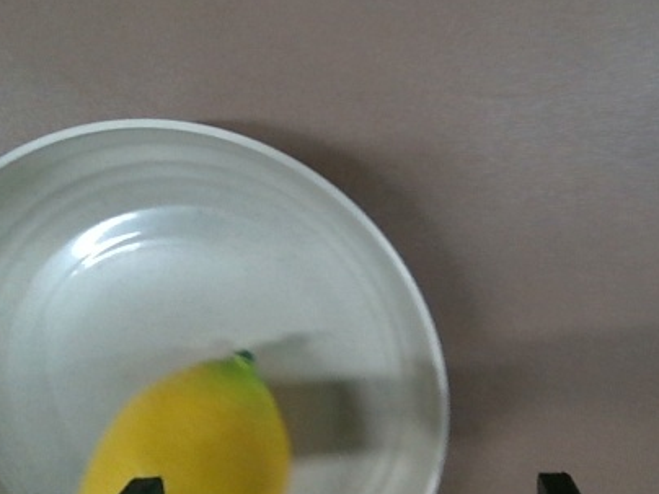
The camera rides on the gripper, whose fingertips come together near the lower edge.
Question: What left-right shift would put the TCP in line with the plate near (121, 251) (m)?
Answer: 0.089 to the left

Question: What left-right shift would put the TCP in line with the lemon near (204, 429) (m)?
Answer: 0.049 to the left

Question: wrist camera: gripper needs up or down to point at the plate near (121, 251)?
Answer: up

